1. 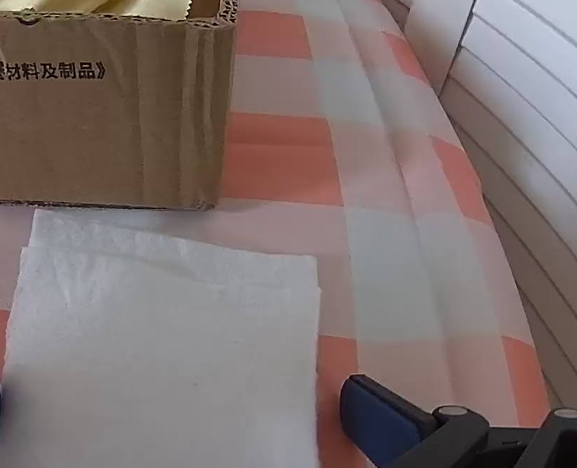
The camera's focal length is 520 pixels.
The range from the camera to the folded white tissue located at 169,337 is 6.2 inches.
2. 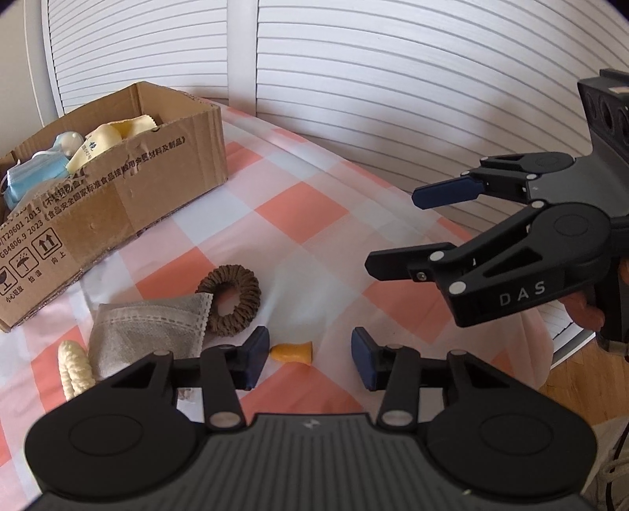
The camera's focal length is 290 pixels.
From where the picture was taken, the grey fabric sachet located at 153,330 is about 5.4 inches away.
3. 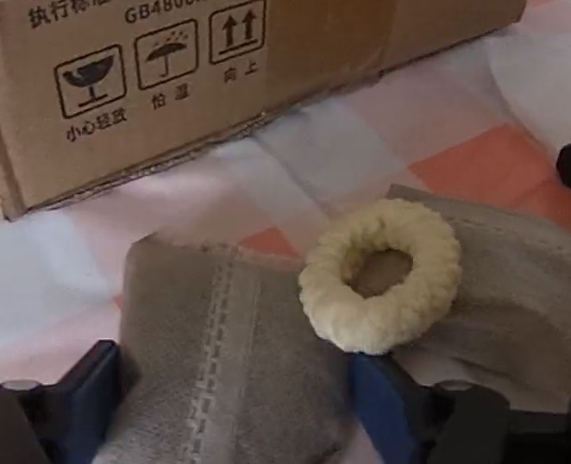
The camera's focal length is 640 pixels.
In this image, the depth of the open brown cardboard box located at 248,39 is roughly 7.7 inches.
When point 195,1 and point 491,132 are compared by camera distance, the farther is point 491,132.
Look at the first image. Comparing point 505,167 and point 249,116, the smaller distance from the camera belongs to point 249,116.
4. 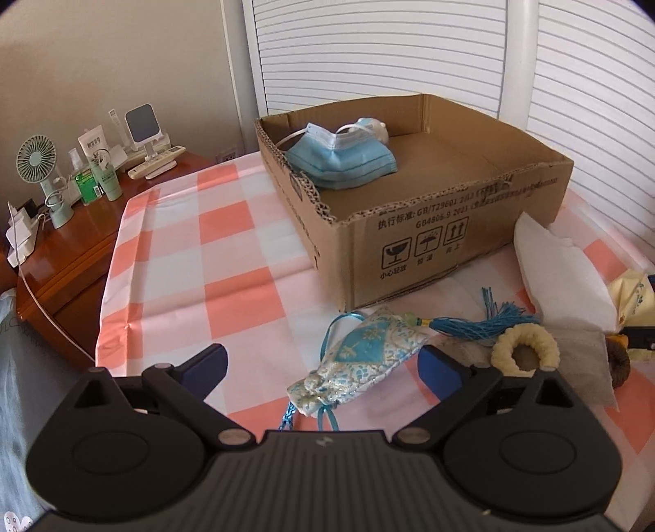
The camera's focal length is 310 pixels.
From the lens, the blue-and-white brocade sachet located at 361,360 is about 5.2 inches away.
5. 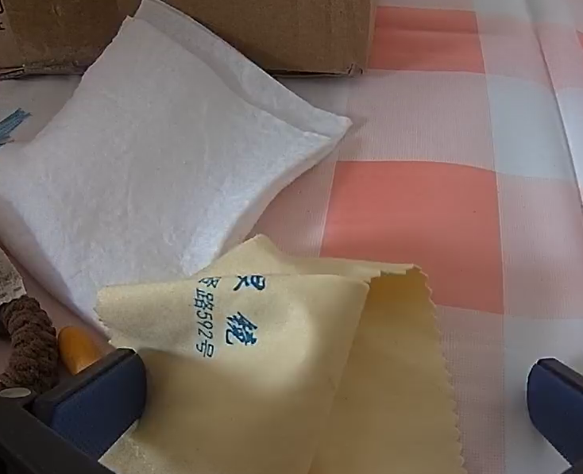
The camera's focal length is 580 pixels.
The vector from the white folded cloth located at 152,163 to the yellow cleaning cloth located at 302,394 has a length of 4.1 inches.
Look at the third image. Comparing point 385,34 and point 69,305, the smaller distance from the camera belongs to point 69,305.
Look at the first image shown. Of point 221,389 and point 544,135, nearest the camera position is point 221,389.
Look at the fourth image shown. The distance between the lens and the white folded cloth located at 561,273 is 7.5 inches.
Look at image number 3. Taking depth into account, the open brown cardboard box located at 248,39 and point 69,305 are 3.9 inches apart.
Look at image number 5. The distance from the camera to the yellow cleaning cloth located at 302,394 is 4.5 inches.
